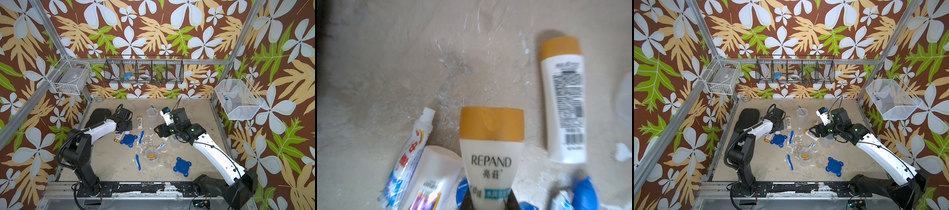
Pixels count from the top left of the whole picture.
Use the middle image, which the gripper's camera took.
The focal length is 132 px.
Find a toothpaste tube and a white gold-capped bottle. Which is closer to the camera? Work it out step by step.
Toothpaste tube: at (408, 162), depth: about 12.2 cm
White gold-capped bottle: at (491, 149), depth: about 6.8 cm
Depths: 6.8 < 12.2
Answer: white gold-capped bottle
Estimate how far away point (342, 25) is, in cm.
13.7
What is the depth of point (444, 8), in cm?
14.6
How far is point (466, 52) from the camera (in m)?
0.147
